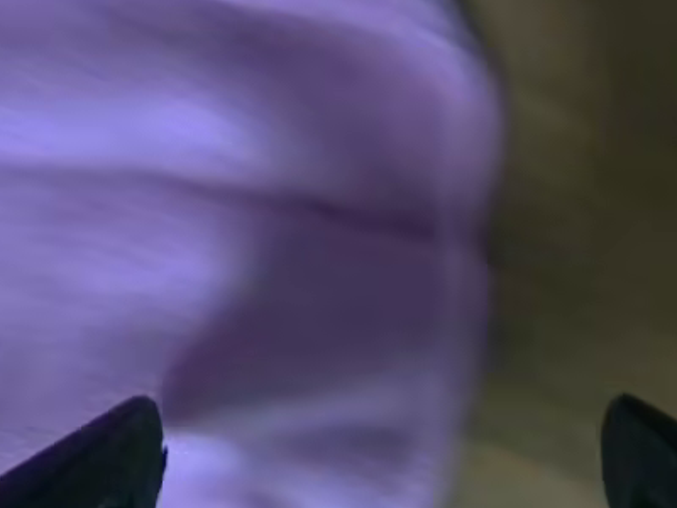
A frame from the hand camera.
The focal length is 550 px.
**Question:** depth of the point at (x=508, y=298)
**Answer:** ~12.5 cm

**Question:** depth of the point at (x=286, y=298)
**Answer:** ~12.5 cm

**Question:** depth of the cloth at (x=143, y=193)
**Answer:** ~12.2 cm

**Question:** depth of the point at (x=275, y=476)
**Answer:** ~12.8 cm

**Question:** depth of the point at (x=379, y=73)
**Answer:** ~12.0 cm

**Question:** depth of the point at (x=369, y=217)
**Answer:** ~12.3 cm

